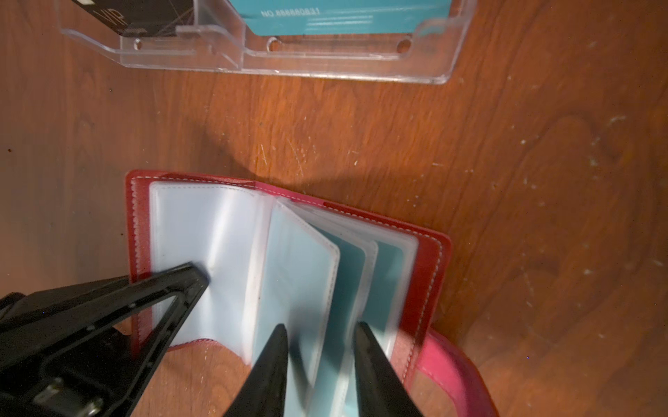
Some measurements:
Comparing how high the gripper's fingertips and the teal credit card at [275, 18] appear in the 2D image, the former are lower.
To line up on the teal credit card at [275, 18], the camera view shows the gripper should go up.
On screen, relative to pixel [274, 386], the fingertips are higher.
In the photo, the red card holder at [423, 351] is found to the right of the gripper.
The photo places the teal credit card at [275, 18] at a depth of 10.2 cm.
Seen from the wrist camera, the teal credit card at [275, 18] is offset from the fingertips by 1.8 cm left.
